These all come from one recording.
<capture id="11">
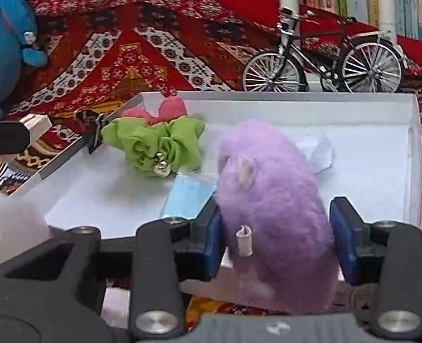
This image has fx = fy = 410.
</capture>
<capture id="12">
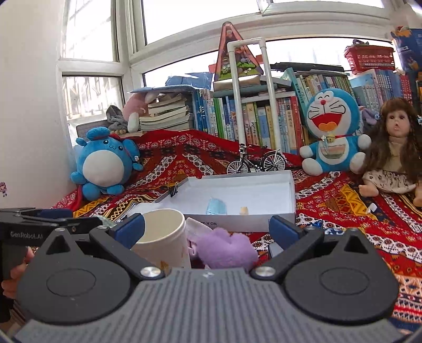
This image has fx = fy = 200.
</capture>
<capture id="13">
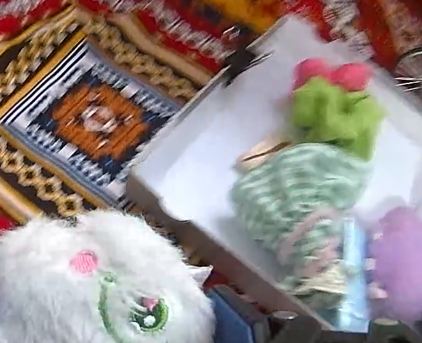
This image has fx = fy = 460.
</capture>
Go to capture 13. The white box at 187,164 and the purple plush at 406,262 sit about 0.160 meters from each other.
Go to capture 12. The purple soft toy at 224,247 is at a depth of 0.232 meters.
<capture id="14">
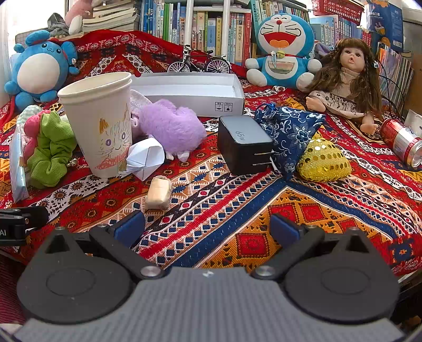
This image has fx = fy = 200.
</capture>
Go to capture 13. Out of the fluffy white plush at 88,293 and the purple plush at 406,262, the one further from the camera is the purple plush.
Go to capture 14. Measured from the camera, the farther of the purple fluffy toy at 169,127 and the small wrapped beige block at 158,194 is the purple fluffy toy.
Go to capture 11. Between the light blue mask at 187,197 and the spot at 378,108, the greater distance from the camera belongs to the spot at 378,108.
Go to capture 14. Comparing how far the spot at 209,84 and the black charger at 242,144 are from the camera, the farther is the spot at 209,84.
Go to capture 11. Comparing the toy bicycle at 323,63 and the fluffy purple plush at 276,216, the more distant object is the toy bicycle.
